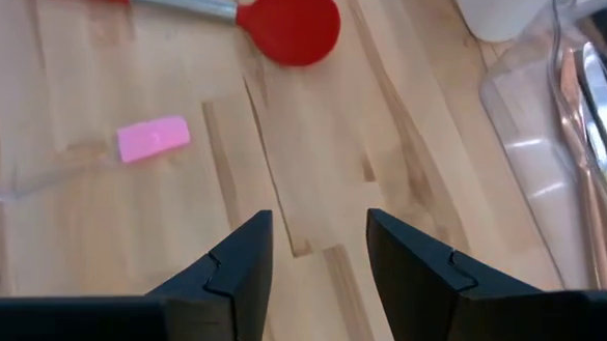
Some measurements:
Input: How far back from the lens is the spot at pixel (373, 337) in centimeters? A rough figure will do. Return JSON.
Output: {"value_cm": 26}
Input: What depth does the camera see the spot at pixel (73, 223) at in centimeters? A rough figure will do. Return JSON.
Output: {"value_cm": 27}
Input: Estimate the distance from the camera to the spot at pixel (566, 129). Measure in centimeters. A rough figure will do. Return JSON.
Output: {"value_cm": 32}
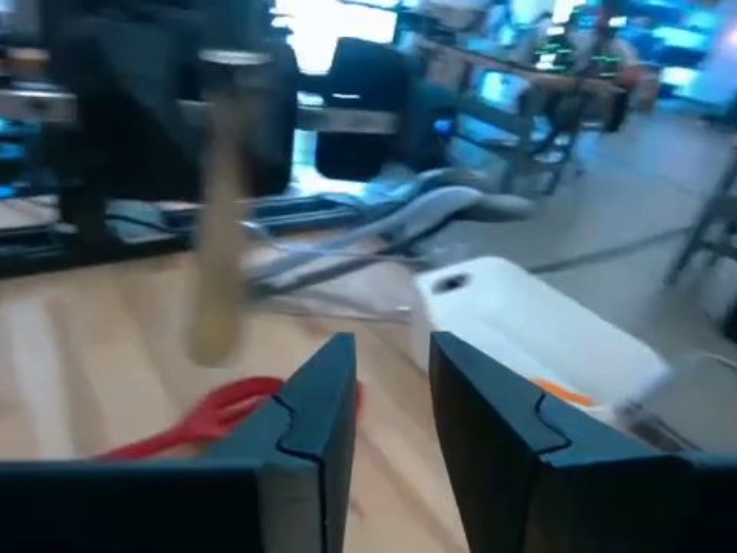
Input: How far back from the lens is the spot at pixel (40, 89) in centimeters? A rough figure will do. Return JSON.
Output: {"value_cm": 16}
Input: What depth does the camera see the spot at pixel (333, 389) at in centimeters? A rough figure will do. Return JSON.
Output: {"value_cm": 8}
Input: Estimate the distance from the camera to the spot at pixel (267, 334). Measure in centimeters. A rough figure will do. Return JSON.
Output: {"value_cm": 49}
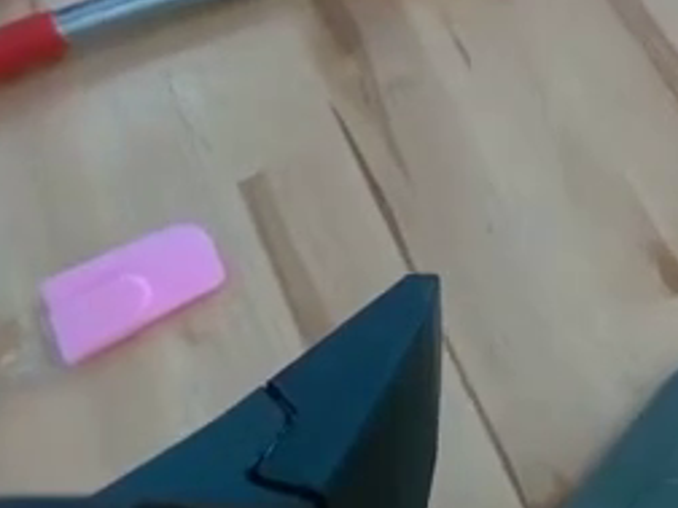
Input: How far back from the lens is the spot at pixel (590, 385) in centimeters? A rough figure will do. Return JSON.
Output: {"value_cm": 29}
Input: What depth does the camera see the spot at pixel (552, 81) at in centimeters? A rough figure will do. Return JSON.
Output: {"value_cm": 33}
Input: Estimate the distance from the camera to the spot at pixel (273, 364). Measure in centimeters. A rough figure will do. Return JSON.
Output: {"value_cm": 31}
